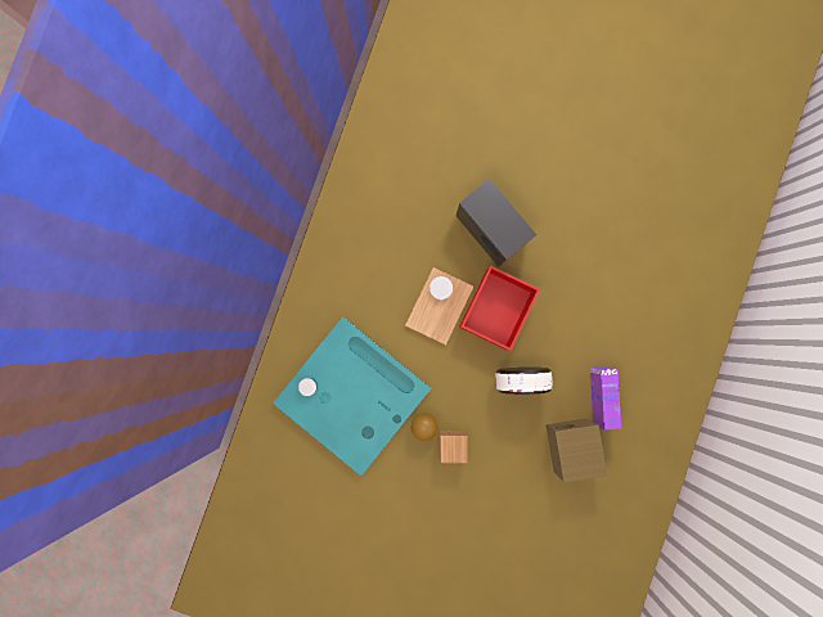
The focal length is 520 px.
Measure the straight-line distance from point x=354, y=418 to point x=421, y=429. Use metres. approx. 0.112 metres
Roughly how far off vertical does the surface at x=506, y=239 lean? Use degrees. approx. 90°
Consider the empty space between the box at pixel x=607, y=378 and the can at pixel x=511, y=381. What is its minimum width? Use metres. approx. 0.074 metres
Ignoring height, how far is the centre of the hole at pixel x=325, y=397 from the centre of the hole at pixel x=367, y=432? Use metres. approx. 0.088 metres
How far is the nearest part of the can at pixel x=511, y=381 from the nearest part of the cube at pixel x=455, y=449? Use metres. approx. 0.084 metres
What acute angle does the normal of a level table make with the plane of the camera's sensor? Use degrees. approx. 87°
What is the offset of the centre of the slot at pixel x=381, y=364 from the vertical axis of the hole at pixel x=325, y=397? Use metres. approx. 0.105 metres
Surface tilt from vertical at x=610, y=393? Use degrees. approx. 89°
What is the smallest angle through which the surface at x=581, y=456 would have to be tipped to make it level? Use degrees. approx. 0°
